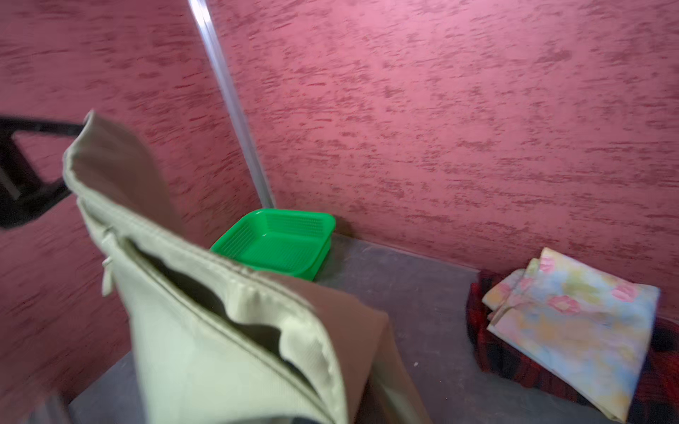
For pixel x=161, y=53 and pixel x=606, y=380, how much farther from the camera is the first in m? Digits only.
0.32

How much distance separates the camera from pixel x=234, y=160 in m? Digits only.
0.86

I'd like to know the distance between pixel x=161, y=53 and pixel x=440, y=221. Give it in m. Digits only.
0.88

